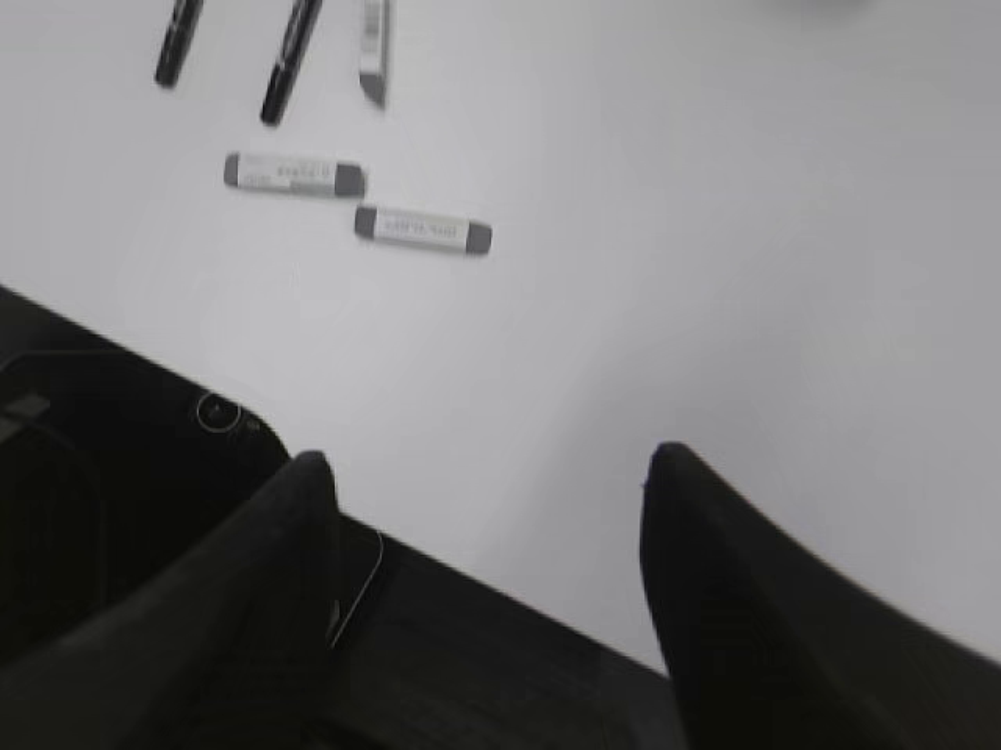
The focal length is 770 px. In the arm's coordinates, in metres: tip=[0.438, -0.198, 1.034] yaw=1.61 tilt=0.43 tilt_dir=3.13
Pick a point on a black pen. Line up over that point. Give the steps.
Black pen: at (304, 30)
Going straight down, the gripper lands at: (475, 397)
Offset right in the image ~ -0.078 m
Offset up in the image ~ 0.174 m
Image right, in the arm's axes = (cos(yaw), sin(yaw)) = (cos(1.61), sin(1.61)) = (-0.039, 0.999)
Image up, in the arm's axes = (-sin(yaw), cos(yaw)) = (-0.999, -0.039)
Move = offset right * image right + offset up * image up = -0.078 * (-0.039, 0.999) + 0.174 * (-0.999, -0.039) = (-0.171, -0.085) m
Goal = tip + move = (0.438, -0.198) + (-0.171, -0.085) = (0.267, -0.283) m
Length of the move = sqrt((-0.171)**2 + (-0.085)**2) = 0.191 m
Lined up before the move (within 0.02 m)? 0.191 >= 0.02, so no
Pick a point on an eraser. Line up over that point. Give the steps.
Eraser: at (387, 225)
Going straight down, the gripper lands at: (475, 397)
Offset right in the image ~ -0.041 m
Offset up in the image ~ 0.083 m
Image right, in the arm's axes = (cos(yaw), sin(yaw)) = (cos(1.61), sin(1.61)) = (-0.039, 0.999)
Image up, in the arm's axes = (-sin(yaw), cos(yaw)) = (-0.999, -0.039)
Move = offset right * image right + offset up * image up = -0.041 * (-0.039, 0.999) + 0.083 * (-0.999, -0.039) = (-0.081, -0.044) m
Goal = tip + move = (0.438, -0.198) + (-0.081, -0.044) = (0.357, -0.242) m
Length of the move = sqrt((-0.081)**2 + (-0.044)**2) = 0.092 m
Lined up before the move (within 0.02 m)? 0.092 >= 0.02, so no
